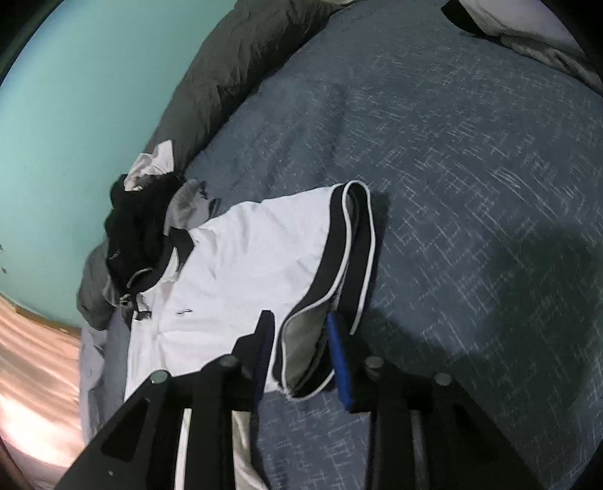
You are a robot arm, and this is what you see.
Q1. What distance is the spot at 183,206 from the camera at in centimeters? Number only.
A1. 40.5

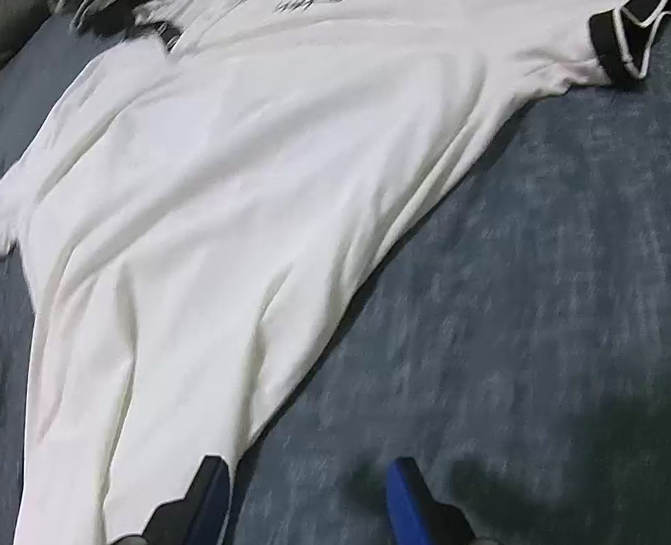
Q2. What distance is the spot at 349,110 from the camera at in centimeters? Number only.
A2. 21.8

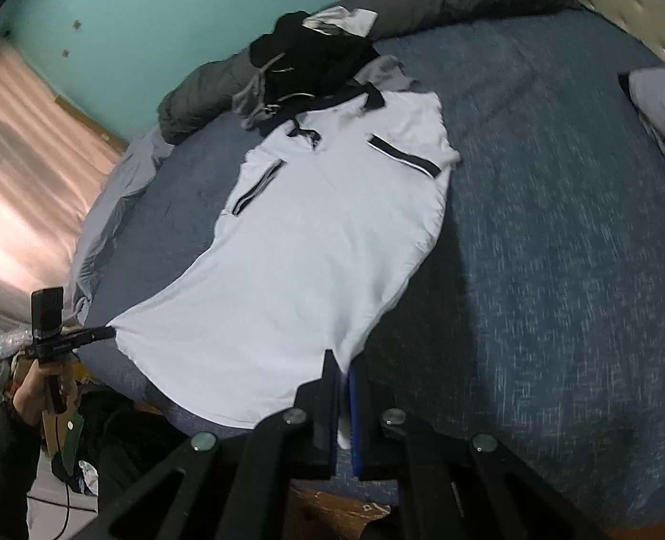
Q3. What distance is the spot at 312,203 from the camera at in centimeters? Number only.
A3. 46.4

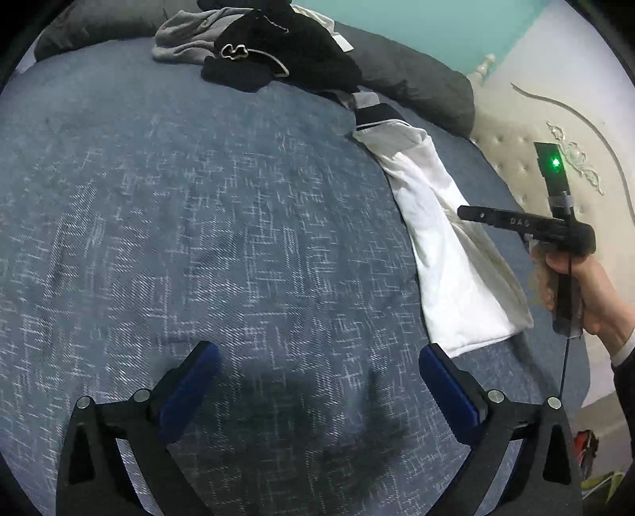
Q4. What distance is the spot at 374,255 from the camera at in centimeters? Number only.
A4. 21.4

